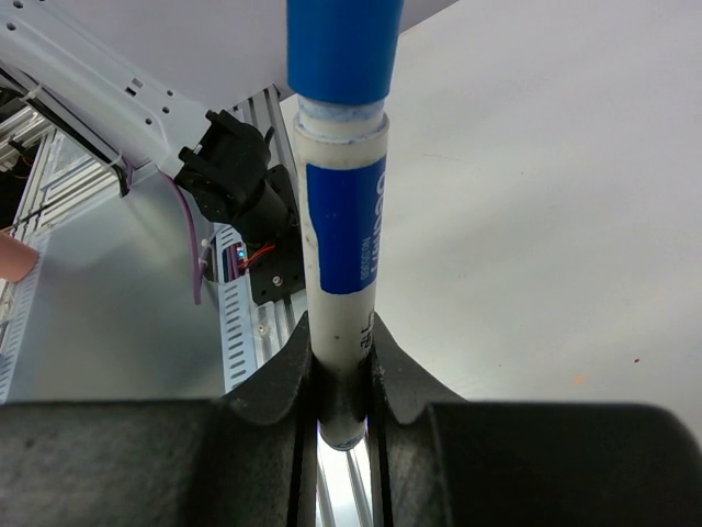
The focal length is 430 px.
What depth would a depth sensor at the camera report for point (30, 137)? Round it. 41 inches
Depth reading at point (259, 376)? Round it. 4 inches
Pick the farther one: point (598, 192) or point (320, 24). point (598, 192)
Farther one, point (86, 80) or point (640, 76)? point (640, 76)
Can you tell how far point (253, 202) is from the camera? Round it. 18 inches
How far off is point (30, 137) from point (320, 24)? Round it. 51 inches
